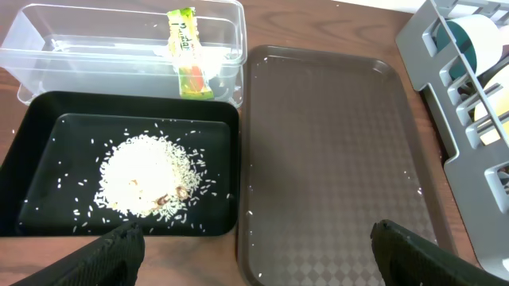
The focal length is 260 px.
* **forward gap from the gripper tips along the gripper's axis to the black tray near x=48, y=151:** 23.3 cm
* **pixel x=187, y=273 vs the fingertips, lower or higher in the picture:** lower
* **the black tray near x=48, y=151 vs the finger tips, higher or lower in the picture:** higher
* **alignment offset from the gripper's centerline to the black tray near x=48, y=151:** left 28.1 cm; down 8.8 cm
